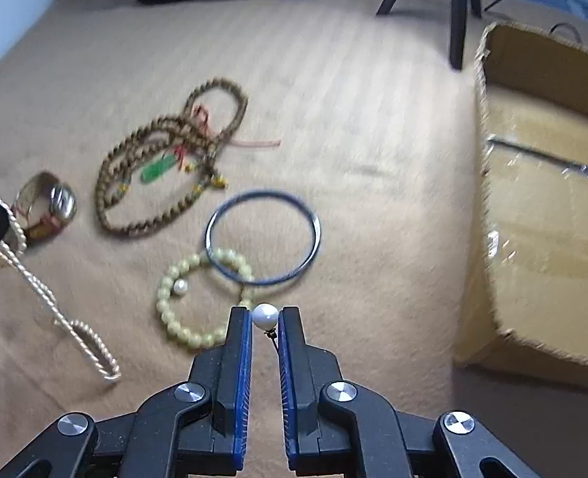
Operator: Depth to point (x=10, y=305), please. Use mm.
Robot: 223 mm.
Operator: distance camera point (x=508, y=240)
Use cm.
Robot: 21.2 cm.
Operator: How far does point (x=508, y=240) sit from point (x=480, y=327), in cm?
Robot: 9.3 cm.
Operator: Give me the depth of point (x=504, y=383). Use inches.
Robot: 7.0 in.
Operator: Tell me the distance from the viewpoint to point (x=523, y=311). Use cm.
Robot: 18.7 cm.
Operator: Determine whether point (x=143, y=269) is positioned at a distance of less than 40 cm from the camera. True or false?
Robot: True.
